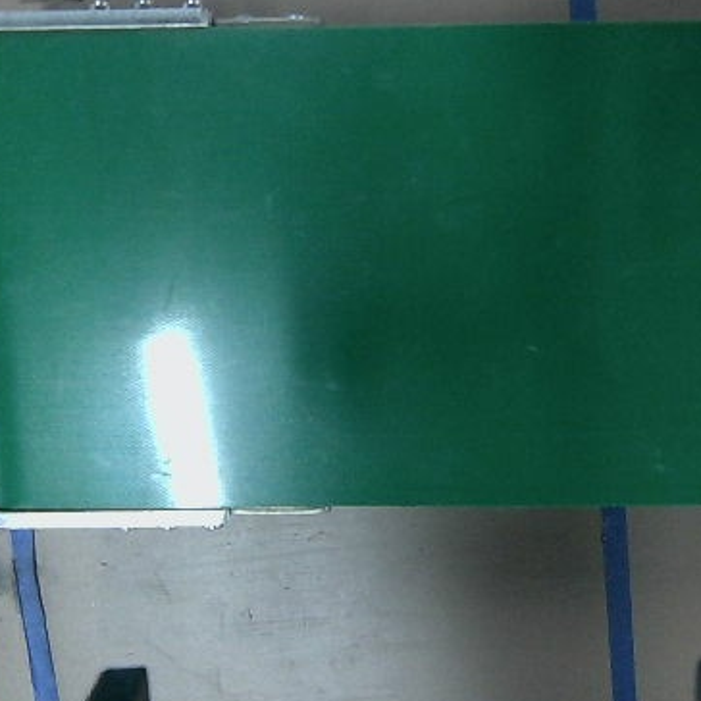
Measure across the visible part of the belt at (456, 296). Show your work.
Actual size ≈ 14.9 cm
Edge pixels: (456, 27), (456, 505)
Size in pixels = 505 - 27 = 478 px
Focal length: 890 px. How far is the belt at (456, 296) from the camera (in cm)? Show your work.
Distance = focal length · actual size / size in pixels = 890 · 14.9 / 478 = 27.7 cm
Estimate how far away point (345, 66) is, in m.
0.271
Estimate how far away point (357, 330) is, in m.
0.282
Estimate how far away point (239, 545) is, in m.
0.364
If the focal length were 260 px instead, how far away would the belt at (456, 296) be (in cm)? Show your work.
Distance = focal length · actual size / size in pixels = 260 · 14.9 / 478 = 8.1 cm
